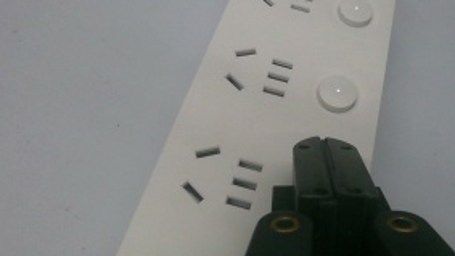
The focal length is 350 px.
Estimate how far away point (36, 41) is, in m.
0.154
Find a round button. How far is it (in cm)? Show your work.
Position in the image: (338, 94)
Endpoints: (319, 85), (353, 102)
Apparent size = sqrt((353 - 319)^2 + (102 - 85)^2) = 38 px
Physical size: about 1.4 cm
Distance from the camera = focal length * physical size / apparent size = 350 * 1.4 / 38 = 12.9 cm
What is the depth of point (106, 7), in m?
0.166
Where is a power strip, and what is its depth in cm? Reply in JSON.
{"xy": [286, 86], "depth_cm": 12.6}
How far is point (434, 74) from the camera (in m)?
0.175
